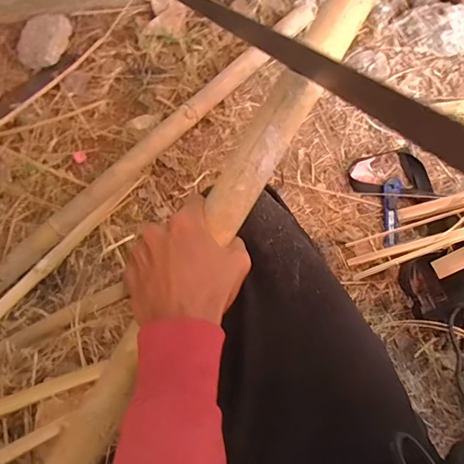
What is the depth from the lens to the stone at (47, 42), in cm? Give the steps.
Opposite edges: (42, 14), (42, 68)
Real span parallel to the image plane ≈ 10.6 cm
Span in the image = 68 - 14 = 54 px
Focal length ≈ 410 px
Depth = focal length × real span / span in the image = 410 × 10.6 / 54 = 80.5 cm
